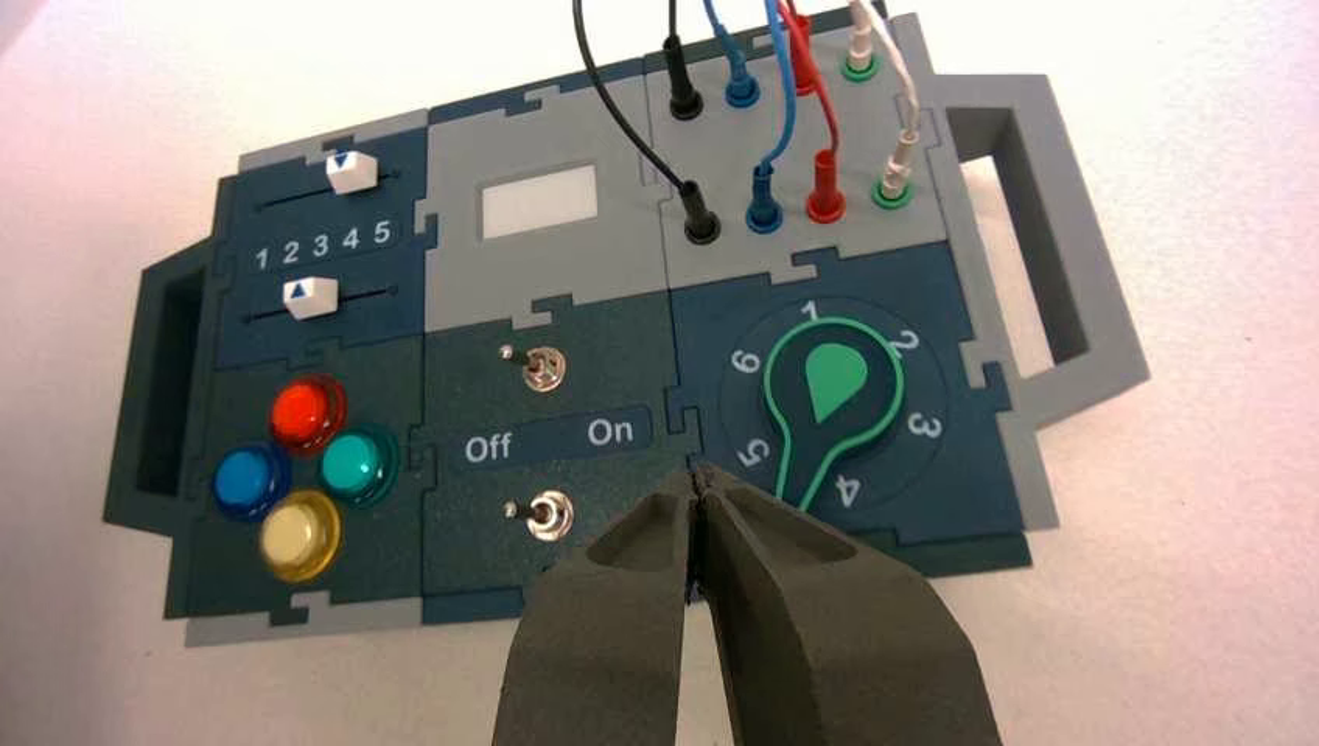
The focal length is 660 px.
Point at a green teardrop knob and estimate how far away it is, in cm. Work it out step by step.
Pixel: (828, 398)
Opposite edges: (769, 357), (859, 445)
Span in pixels = √((859 − 769)² + (445 − 357)²) = 126 px
True span ≈ 3.7 cm
Depth = focal length × true span / span in pixels = 660 × 3.7 / 126 = 19.4 cm
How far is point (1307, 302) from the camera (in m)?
0.272
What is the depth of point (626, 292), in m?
0.243
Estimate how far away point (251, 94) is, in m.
0.439
